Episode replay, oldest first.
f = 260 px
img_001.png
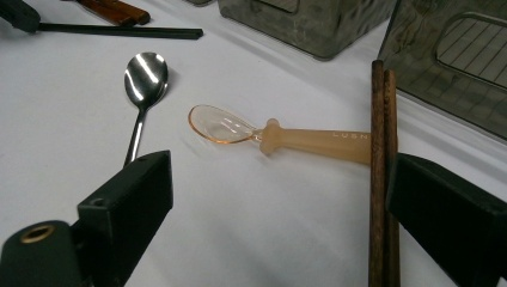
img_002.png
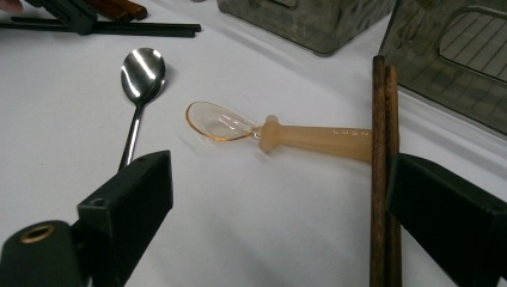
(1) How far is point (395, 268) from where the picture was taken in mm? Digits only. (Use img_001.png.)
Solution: 107
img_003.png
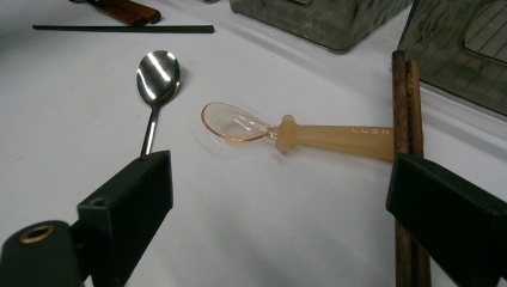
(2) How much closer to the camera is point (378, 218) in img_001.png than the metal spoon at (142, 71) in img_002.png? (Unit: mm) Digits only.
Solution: 87
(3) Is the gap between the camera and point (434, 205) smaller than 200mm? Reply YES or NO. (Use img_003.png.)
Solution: YES.
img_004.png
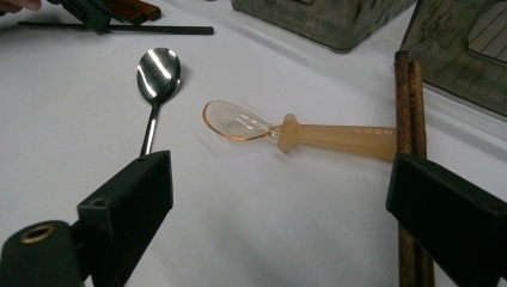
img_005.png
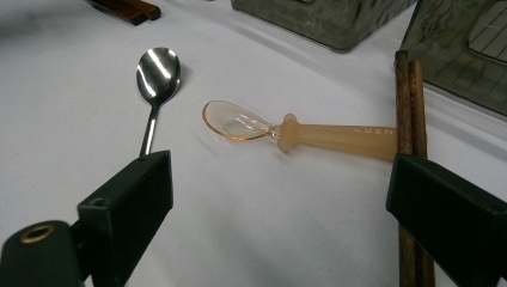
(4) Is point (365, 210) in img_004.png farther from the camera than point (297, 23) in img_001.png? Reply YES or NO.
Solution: NO.
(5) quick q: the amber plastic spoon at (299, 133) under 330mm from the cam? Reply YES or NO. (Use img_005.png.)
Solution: YES.
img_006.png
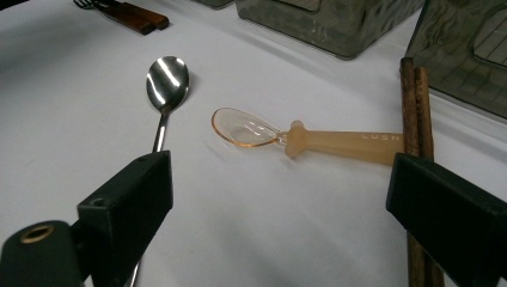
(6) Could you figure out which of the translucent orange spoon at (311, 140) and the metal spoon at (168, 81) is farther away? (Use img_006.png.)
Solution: metal spoon
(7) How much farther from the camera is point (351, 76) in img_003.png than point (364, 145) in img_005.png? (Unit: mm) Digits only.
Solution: 53
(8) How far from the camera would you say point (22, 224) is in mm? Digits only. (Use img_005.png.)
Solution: 149
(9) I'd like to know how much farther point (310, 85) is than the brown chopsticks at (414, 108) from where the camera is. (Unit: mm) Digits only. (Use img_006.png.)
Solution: 59
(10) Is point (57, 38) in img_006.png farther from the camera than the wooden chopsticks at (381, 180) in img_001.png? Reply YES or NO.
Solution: YES.
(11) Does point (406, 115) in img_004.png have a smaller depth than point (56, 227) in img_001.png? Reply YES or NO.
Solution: NO.
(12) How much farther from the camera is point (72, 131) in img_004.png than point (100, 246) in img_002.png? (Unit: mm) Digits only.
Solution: 137
